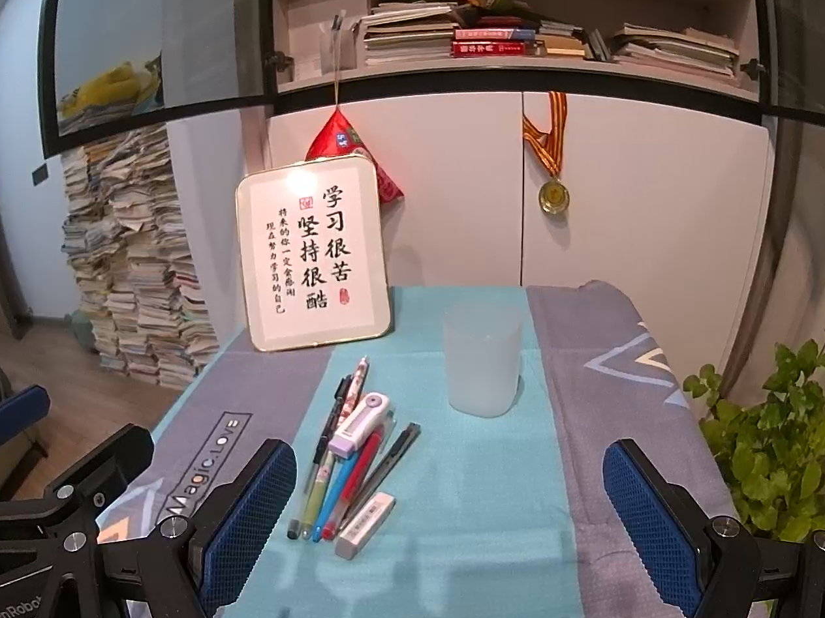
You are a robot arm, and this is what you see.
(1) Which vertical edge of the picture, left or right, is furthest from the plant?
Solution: Left
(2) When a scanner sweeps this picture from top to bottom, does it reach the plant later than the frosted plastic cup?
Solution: Yes
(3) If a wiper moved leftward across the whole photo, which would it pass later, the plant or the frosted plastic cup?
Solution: The frosted plastic cup
